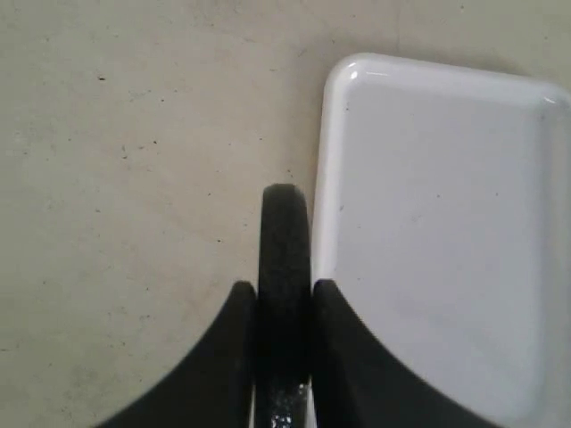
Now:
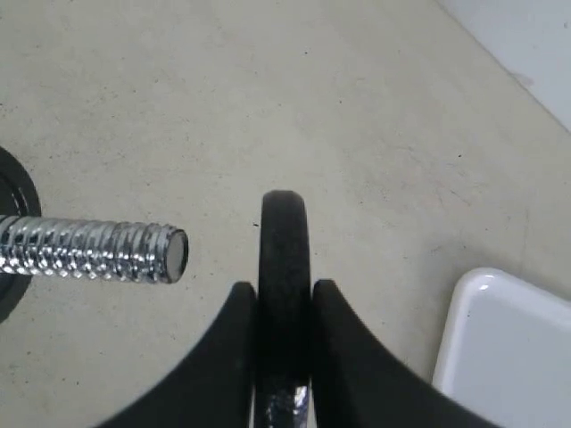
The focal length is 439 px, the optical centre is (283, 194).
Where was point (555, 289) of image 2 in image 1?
[435, 56]
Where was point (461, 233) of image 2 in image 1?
[327, 27]
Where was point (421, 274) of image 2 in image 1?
[292, 81]
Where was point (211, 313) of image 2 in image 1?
[83, 177]
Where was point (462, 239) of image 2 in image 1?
[329, 33]
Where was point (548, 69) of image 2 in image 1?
out of view
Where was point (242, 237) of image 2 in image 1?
[91, 96]
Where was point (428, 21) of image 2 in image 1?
out of view
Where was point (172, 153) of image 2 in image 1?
out of view
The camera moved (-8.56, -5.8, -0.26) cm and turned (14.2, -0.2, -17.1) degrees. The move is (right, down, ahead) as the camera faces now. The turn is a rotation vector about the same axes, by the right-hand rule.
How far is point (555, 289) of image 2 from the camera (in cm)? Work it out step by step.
Same point in image 1: (435, 56)
Lens distortion: small
With the camera's turn undone = (435, 56) rotated by (-14.2, 0.2, 17.1) degrees = (449, 216)
Disparity in x = 449 - 555 = -106 px
Pixels from centre = 449 - 283 = 166 px
Depth = (focal length * move right - pixels from centre * move ahead) / disparity = (439 * (-8.56) - 166 * (-0.26)) / (-106) = (-3757.84 - (-43.16)) / (-106) = -3714.68 / (-106) = 35.0 cm
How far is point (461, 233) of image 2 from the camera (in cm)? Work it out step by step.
Same point in image 1: (327, 27)
Lens distortion: small
With the camera's turn undone = (327, 27) rotated by (-14.2, 0.2, 17.1) degrees = (355, 160)
Disparity in x = 355 - 461 = -106 px
Pixels from centre = 355 - 283 = 72 px
Depth = (focal length * move right - pixels from centre * move ahead) / disparity = (439 * (-8.56) - 72 * (-0.26)) / (-106) = (-3757.84 - (-18.72)) / (-106) = -3739.12 / (-106) = 35.3 cm
